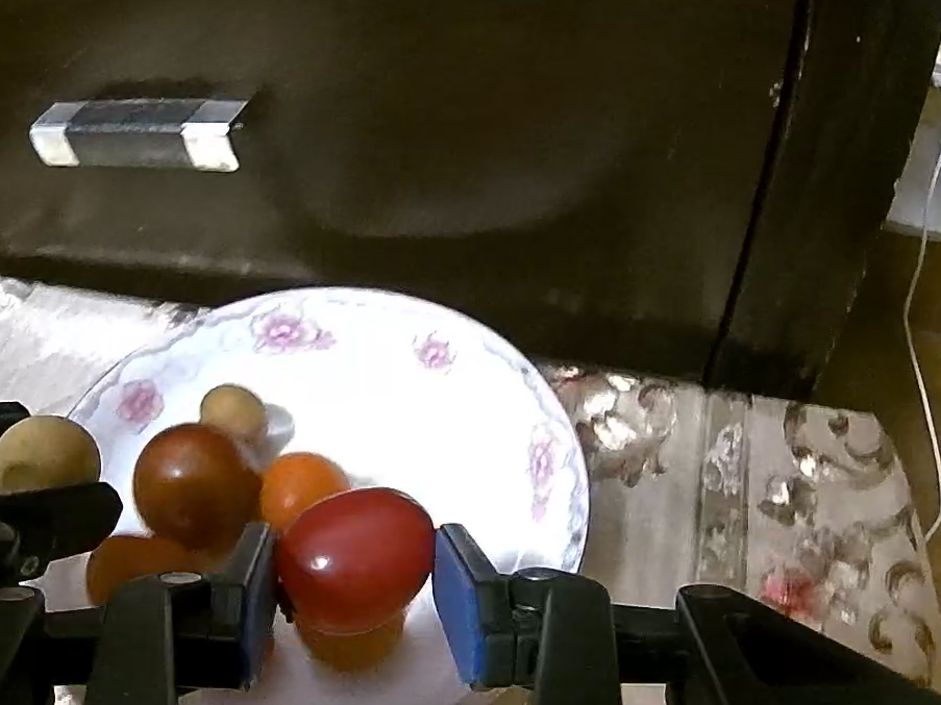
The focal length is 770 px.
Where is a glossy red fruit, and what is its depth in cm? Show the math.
Location: (353, 559)
Opposite edges: (287, 593), (433, 524)
Apparent size = sqrt((433 - 287)^2 + (593 - 524)^2) = 161 px
Real size ≈ 2.9 cm
Distance from the camera = focal length * real size / apparent size = 770 * 2.9 / 161 = 13.9 cm
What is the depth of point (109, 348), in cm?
32.4
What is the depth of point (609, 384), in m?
0.276
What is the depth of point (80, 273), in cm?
35.6
